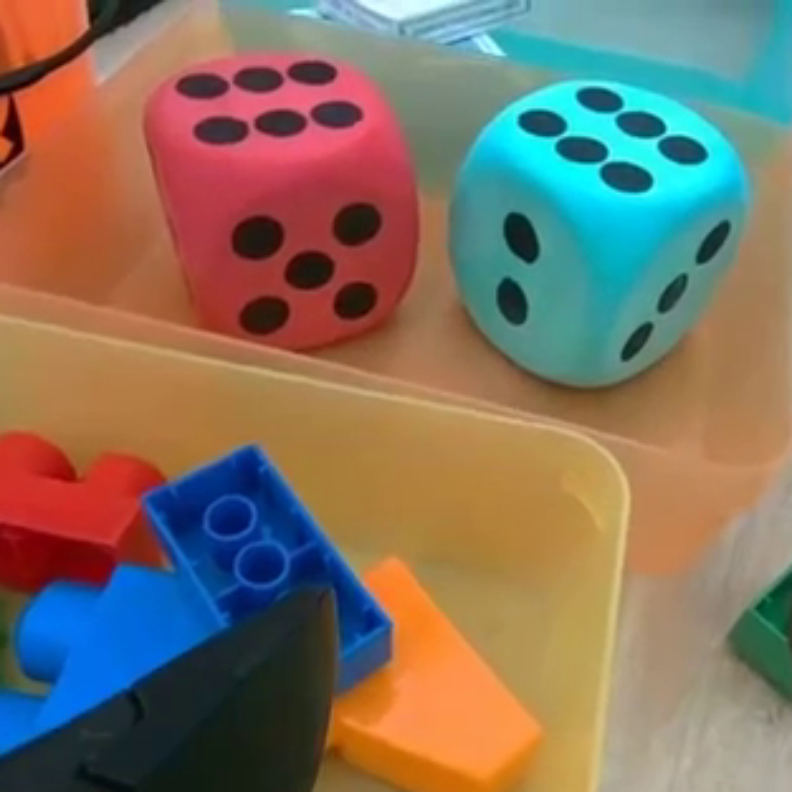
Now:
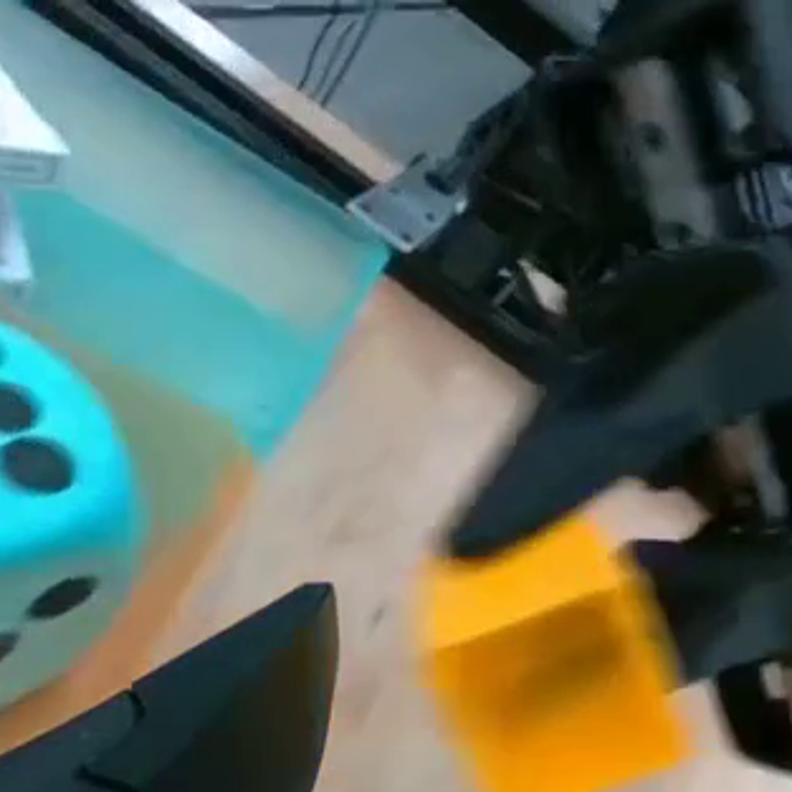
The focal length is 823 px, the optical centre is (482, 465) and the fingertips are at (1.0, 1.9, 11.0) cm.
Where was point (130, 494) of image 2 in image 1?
[738, 160]
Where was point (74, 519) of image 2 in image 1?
[721, 176]
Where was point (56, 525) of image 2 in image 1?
[713, 180]
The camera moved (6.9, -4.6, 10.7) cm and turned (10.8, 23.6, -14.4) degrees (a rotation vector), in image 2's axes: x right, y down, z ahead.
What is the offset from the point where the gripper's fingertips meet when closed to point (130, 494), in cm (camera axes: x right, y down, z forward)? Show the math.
Match in image 1: (738, 160)
Lens distortion: small
Without the rotation = (738, 160) rotated by (-10.8, -23.6, 14.4) degrees = (432, 363)
Disparity in x = 432 - 130 = 302 px
Pixels from centre = 432 - 482 = -50 px
Depth = (focal length · move right - pixels from centre · move ahead) / disparity = (823 · 6.9 - (-50) · 10.7) / 302 = (5678.7 - (-535)) / 302 = 6213.7 / 302 = 20.6 cm
Right of the camera = (x - centre x) · depth / focal length = (130 - 482) · 20.6 / 823 = -8.8 cm
Down from the camera = (y - centre y) · depth / focal length = (494 - 465) · 20.6 / 823 = 0.7 cm
Offset = (right, down, depth) - fingertips = (-8.8, 0.7, 20.6) - (1.0, 1.9, 11.0) = (-9.8, -1.2, 9.6) cm
If I closed now, would that point be between the fingertips? no
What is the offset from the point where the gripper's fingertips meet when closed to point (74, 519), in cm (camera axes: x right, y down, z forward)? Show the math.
Match in image 1: (721, 176)
Lens distortion: small
Without the rotation = (721, 176) rotated by (-10.8, -23.6, 14.4) degrees = (415, 371)
Disparity in x = 415 - 74 = 341 px
Pixels from centre = 415 - 482 = -67 px
Depth = (focal length · move right - pixels from centre · move ahead) / disparity = (823 · 6.9 - (-67) · 10.7) / 341 = (5678.7 - (-716.9)) / 341 = 6395.6 / 341 = 18.8 cm
Right of the camera = (x - centre x) · depth / focal length = (74 - 482) · 18.8 / 823 = -9.3 cm
Down from the camera = (y - centre y) · depth / focal length = (519 - 465) · 18.8 / 823 = 1.2 cm
Offset = (right, down, depth) - fingertips = (-9.3, 1.2, 18.8) - (1.0, 1.9, 11.0) = (-10.3, -0.7, 7.8) cm
If I closed now, would that point be between the fingertips? no
